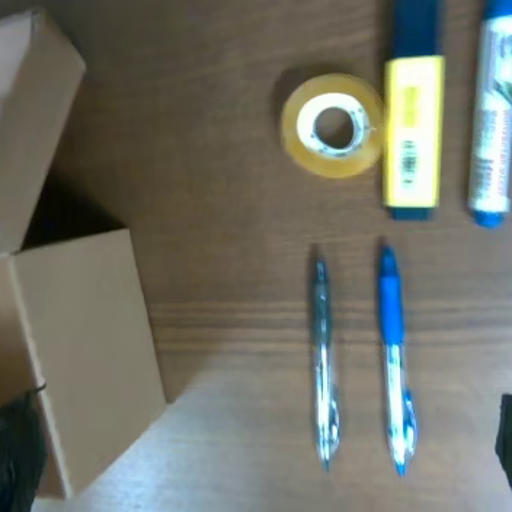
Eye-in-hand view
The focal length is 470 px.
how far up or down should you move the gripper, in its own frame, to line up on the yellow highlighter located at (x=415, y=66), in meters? The up/down offset of the yellow highlighter located at (x=415, y=66) from the tool axis, in the gripper's own frame, is 0.056 meters up.
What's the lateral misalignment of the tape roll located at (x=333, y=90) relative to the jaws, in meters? I'd say 0.029 meters to the right.
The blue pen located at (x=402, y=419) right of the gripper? yes
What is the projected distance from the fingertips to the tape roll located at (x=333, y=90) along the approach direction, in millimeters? About 190 millimeters, forward only.
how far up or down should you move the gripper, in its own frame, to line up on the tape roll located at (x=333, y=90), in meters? In the tool frame, the vertical correction needed to align with the tape roll located at (x=333, y=90) is 0.043 meters up.
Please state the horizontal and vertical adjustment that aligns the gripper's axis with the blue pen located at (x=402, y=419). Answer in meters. To center the blue pen located at (x=402, y=419) on the tool axis, the gripper moves 0.075 meters to the right and 0.142 meters down.
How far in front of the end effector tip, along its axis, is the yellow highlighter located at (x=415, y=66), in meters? 0.182 meters.
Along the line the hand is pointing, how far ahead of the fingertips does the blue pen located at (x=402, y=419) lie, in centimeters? Roughly 14.6 centimeters.
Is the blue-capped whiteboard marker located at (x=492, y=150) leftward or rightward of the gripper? For the blue-capped whiteboard marker located at (x=492, y=150), it's right.
